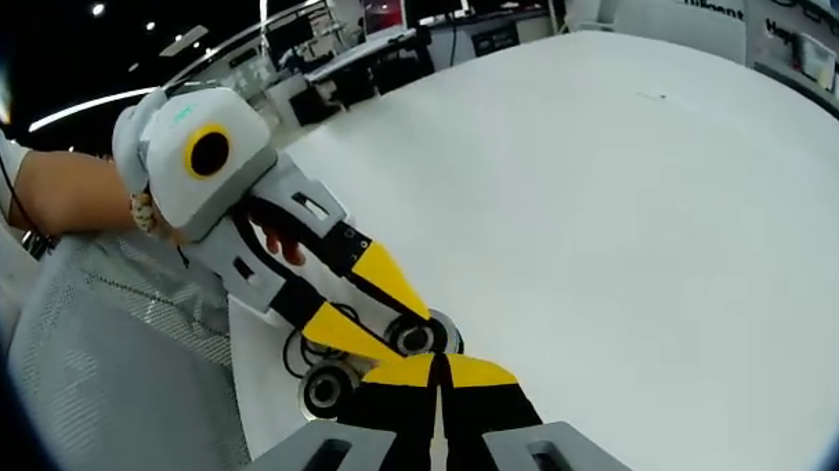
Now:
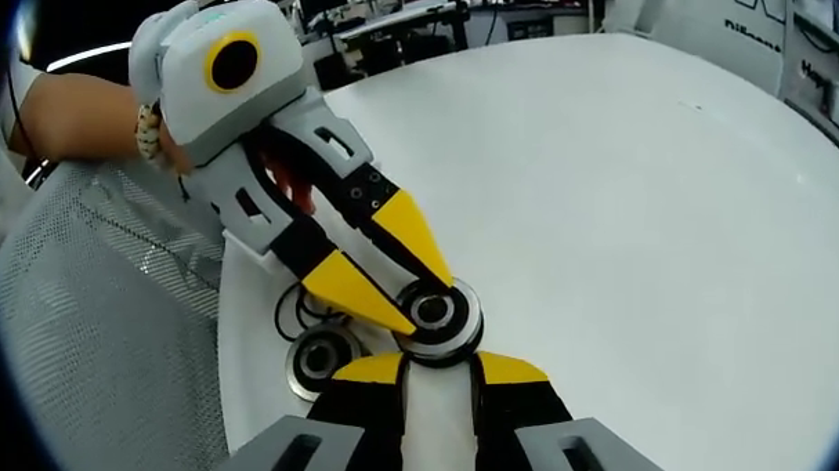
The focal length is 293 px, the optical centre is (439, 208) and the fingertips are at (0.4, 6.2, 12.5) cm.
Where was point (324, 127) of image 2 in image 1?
[299, 192]
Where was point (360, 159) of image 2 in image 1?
[334, 218]
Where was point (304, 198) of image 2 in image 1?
[293, 252]
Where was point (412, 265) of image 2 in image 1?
[394, 305]
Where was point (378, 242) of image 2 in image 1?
[361, 287]
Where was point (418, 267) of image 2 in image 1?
[398, 306]
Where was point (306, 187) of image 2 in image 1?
[293, 243]
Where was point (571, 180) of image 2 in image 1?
[543, 196]
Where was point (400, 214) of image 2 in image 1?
[375, 264]
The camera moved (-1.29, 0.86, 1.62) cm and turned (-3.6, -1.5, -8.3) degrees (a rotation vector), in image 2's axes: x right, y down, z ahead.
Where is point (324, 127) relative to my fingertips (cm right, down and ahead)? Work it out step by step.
In image 1: (299, 192)
Lens distortion: too large to triangulate
Estimated depth ≈ 13.4 cm
Right of the camera ≈ -5.8 cm
Down from the camera ≈ -4.0 cm
From the fingertips = (right, down, depth) − fingertips = (-5.8, -4.0, 13.4) − (0.4, 6.2, 12.5) = (-6.2, -10.2, 0.9) cm
Between the fingers? no
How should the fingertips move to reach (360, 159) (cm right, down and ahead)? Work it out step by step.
In image 1: (334, 218)
Lens distortion: too large to triangulate
Estimated depth ≈ 13.4 cm
Right of the camera ≈ -3.8 cm
Down from the camera ≈ -2.3 cm
From the fingertips = (right, down, depth) − fingertips = (-3.8, -2.3, 13.4) − (0.4, 6.2, 12.5) = (-4.2, -8.5, 0.9) cm
Between the fingers? no
